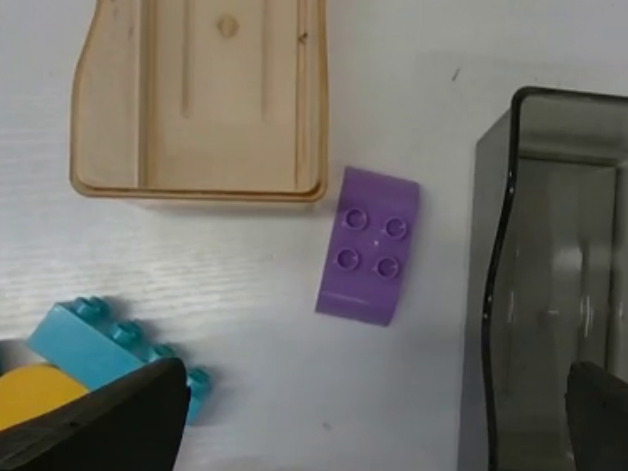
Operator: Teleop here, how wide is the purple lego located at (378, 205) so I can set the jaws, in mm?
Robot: 31
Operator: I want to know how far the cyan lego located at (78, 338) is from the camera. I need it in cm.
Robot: 23.7
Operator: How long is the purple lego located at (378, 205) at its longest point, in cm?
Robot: 5.9
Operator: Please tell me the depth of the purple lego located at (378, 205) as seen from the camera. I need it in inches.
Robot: 10.4
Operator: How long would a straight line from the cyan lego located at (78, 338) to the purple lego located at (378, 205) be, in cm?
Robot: 12.2
